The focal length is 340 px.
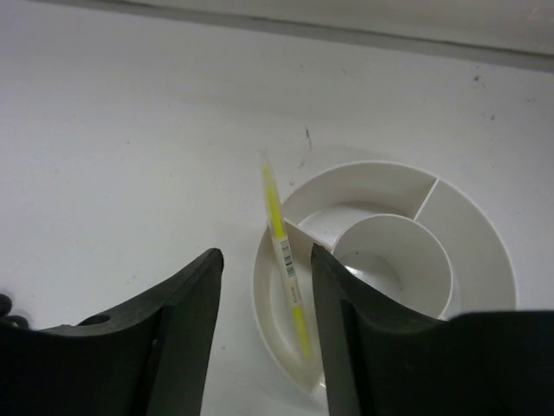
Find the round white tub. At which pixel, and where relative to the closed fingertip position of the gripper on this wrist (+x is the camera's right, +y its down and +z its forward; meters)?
(472, 225), offset (0.126, -0.010, 0.062)

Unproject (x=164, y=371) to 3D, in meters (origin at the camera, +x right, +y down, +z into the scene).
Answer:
(-0.026, 0.036, 0.076)

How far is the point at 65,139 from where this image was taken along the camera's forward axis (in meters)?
0.35

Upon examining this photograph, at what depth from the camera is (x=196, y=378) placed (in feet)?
0.34

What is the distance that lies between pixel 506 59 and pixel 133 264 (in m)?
0.41

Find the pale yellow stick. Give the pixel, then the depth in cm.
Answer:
(284,251), 20.8 cm

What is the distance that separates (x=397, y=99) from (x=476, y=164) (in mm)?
96

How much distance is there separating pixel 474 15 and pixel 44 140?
45.5 cm

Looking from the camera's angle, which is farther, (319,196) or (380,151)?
(380,151)

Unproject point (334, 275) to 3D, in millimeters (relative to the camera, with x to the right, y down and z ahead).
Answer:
(17, 20, 105)

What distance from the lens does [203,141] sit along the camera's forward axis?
1.113 feet

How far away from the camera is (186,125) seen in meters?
0.35

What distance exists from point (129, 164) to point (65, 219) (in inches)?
3.14

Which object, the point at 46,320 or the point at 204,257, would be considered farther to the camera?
the point at 46,320

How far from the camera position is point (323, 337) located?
11.6 cm

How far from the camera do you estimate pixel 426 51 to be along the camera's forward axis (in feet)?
1.16

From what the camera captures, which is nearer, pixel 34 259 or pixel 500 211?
pixel 500 211

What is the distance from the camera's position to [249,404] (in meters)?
0.26

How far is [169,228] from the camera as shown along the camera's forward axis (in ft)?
1.03
